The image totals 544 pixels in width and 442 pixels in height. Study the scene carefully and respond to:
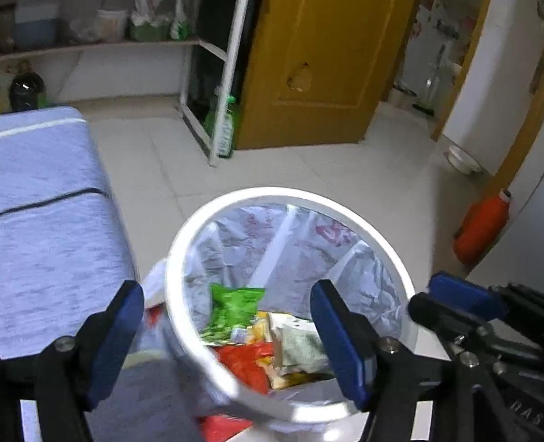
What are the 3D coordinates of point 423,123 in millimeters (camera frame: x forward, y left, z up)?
(2503, -1494, 899)

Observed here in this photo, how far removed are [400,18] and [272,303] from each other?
141.2 cm

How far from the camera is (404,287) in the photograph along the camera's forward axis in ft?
0.926

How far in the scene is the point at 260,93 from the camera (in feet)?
3.287

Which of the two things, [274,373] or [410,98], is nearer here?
[274,373]

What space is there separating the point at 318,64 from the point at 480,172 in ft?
6.228

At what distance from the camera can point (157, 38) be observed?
0.831 m

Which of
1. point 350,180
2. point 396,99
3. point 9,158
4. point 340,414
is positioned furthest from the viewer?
point 396,99

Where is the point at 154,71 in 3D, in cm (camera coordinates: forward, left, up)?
(107.0, 47.9, 63.4)

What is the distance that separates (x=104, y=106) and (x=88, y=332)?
1.275 metres

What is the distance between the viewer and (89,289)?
0.544 feet

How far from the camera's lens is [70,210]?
0.204 metres

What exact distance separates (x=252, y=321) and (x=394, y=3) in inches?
55.49

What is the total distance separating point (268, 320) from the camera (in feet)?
1.185

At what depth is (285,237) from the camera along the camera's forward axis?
346 millimetres

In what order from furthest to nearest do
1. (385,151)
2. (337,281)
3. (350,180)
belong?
(385,151) → (350,180) → (337,281)

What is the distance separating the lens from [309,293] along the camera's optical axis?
1.271 ft

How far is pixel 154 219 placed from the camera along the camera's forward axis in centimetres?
77.7

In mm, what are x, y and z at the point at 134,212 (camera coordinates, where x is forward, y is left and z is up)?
(774, 384, 23)

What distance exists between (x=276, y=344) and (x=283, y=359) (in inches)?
0.94

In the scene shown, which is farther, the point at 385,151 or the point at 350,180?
the point at 385,151

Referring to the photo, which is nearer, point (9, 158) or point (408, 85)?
point (9, 158)

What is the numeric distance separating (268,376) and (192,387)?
0.418 feet
